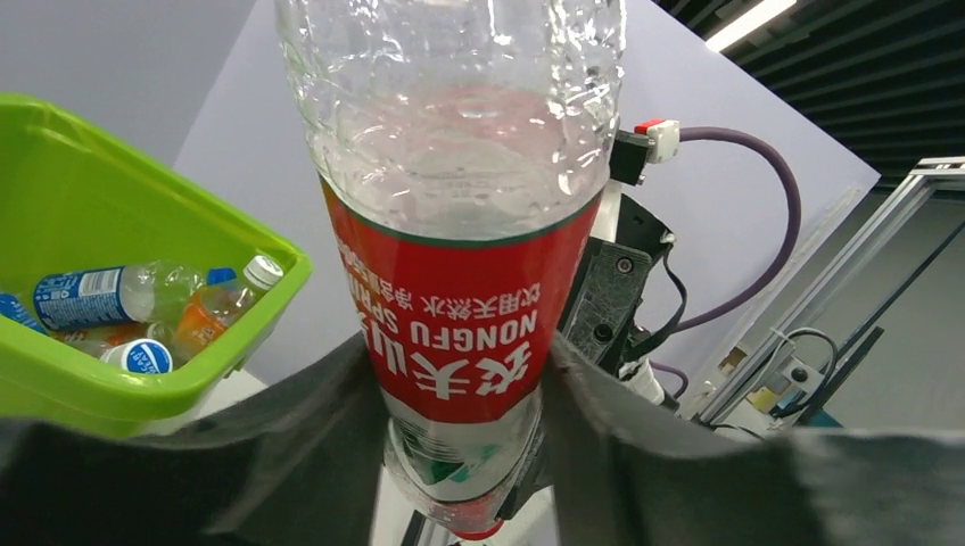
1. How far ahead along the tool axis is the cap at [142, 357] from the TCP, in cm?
5.7 cm.
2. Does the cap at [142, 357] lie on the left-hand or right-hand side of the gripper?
Left.
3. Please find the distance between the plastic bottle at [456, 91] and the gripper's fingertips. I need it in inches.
3.3 in.
